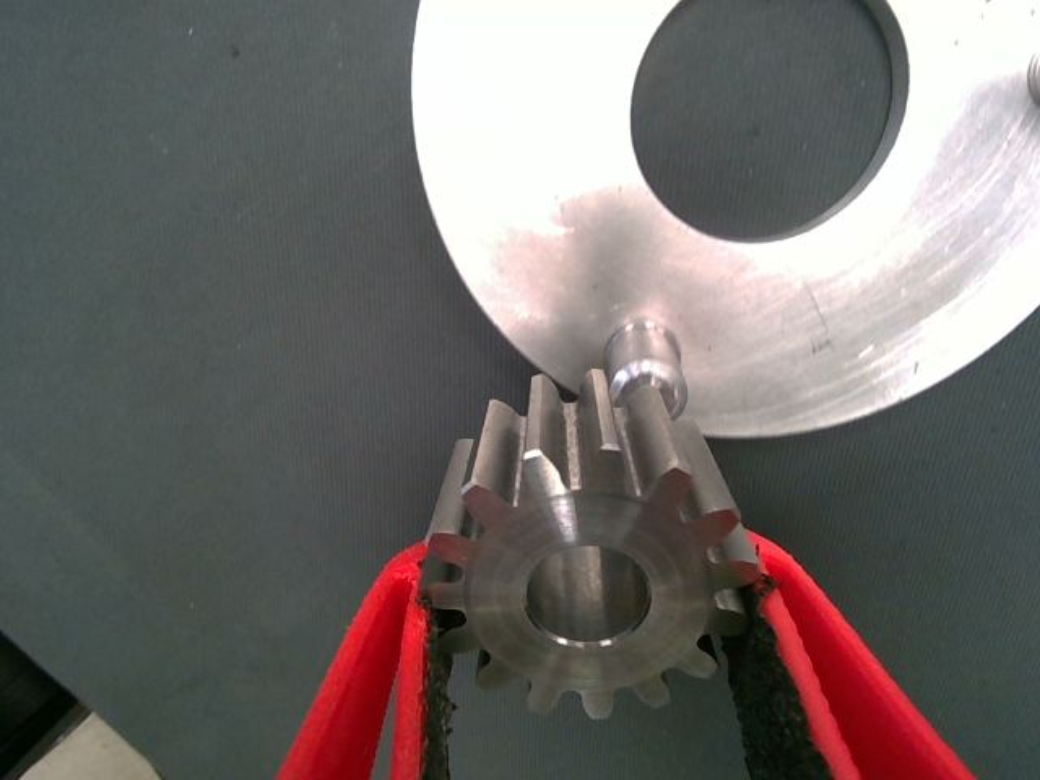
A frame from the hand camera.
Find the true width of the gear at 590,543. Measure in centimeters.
3.9

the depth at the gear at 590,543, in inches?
2.9

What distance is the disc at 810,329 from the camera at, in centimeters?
13.2

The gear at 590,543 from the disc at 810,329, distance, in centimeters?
8.5

